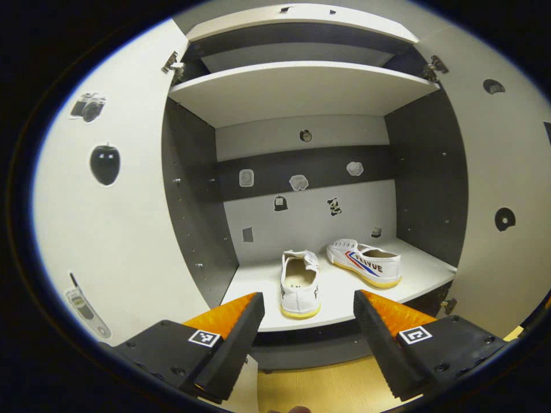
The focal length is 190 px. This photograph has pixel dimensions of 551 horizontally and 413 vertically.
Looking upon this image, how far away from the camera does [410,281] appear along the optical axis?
0.255 metres

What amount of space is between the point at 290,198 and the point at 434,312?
523mm

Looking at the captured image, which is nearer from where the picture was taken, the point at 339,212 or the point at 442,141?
the point at 442,141

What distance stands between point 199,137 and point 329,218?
403 mm

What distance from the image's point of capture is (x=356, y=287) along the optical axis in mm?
295

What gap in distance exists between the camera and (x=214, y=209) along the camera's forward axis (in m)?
0.411

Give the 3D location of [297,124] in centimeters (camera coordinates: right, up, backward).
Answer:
(5.2, 25.4, -45.4)

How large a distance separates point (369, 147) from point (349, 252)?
13.32 inches

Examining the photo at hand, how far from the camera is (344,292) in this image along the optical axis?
11.34 inches

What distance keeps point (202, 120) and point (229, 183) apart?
0.670 ft

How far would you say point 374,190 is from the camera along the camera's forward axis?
463mm

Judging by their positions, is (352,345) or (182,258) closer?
(182,258)

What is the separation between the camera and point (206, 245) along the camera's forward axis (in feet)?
1.089

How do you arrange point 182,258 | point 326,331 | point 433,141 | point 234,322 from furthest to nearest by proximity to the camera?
point 326,331
point 433,141
point 182,258
point 234,322

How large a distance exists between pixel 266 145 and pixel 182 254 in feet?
1.196

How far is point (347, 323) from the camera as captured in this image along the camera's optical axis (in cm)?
36.7

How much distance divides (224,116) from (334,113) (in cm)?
29.0

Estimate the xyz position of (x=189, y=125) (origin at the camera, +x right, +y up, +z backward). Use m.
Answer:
(-0.177, 0.178, -0.303)

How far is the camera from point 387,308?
0.089 meters

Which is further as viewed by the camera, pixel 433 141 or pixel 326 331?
pixel 326 331

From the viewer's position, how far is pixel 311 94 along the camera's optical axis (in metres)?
0.315

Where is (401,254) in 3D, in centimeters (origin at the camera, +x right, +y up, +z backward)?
(31.1, -13.9, -36.6)

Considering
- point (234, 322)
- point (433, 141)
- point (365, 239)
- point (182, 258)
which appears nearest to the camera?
point (234, 322)
